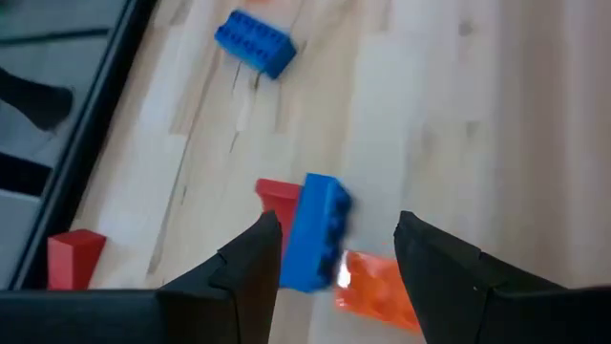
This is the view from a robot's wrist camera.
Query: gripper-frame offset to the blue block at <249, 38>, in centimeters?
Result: Move the gripper 6 cm left, 7 cm up and 17 cm forward.
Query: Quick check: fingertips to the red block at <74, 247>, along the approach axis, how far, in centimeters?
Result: Roughly 10 cm ahead of the tips.
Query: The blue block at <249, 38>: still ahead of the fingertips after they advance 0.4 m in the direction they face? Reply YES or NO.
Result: NO
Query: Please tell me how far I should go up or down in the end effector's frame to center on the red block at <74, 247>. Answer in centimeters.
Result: For the arm to point straight at the red block at <74, 247>, its up/down shift in the gripper frame is 8 cm down.
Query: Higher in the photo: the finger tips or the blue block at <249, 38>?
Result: The blue block at <249, 38> is higher in the photo.
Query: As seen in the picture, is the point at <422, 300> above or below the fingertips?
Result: In the picture, the point at <422, 300> is below the fingertips.
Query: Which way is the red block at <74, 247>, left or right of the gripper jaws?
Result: My answer: left.
